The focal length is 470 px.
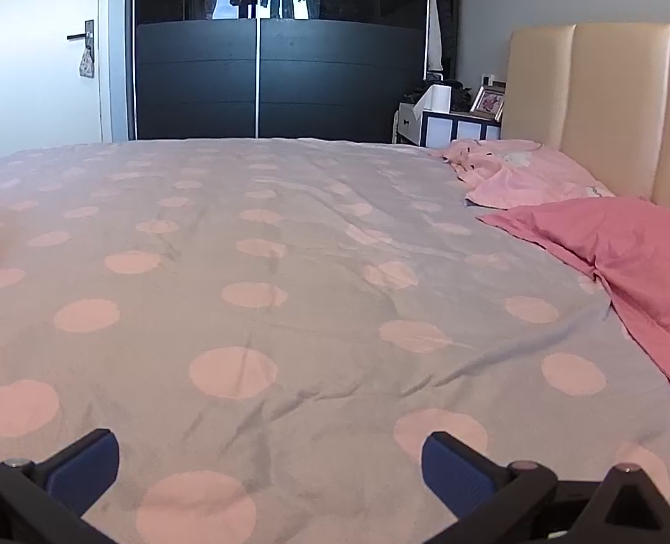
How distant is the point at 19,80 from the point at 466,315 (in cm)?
273.7

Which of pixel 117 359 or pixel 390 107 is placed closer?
pixel 117 359

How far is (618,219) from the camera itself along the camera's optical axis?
0.70m

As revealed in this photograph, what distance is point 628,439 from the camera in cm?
33.4

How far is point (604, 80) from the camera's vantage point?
3.538 feet

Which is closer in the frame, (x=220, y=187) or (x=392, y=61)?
(x=220, y=187)

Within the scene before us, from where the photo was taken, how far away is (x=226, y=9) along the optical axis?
2207mm

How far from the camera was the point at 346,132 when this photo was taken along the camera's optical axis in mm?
2506

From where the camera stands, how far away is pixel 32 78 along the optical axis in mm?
2127

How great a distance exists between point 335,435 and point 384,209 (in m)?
0.61

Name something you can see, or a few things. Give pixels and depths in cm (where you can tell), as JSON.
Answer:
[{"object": "headboard", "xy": [661, 103]}, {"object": "wardrobe", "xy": [280, 21], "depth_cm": 225.6}, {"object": "bed", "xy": [280, 274], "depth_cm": 56.9}]

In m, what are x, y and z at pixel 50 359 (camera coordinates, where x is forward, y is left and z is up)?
(0.360, 0.248, -0.073)

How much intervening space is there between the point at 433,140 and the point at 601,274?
1281 mm

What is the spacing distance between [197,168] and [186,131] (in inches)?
57.79

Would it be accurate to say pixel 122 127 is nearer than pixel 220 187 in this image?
No

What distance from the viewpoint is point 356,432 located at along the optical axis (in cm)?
32.6

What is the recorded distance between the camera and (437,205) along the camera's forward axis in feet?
3.12

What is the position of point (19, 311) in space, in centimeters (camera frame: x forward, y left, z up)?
(42.6, 33.2, -3.5)
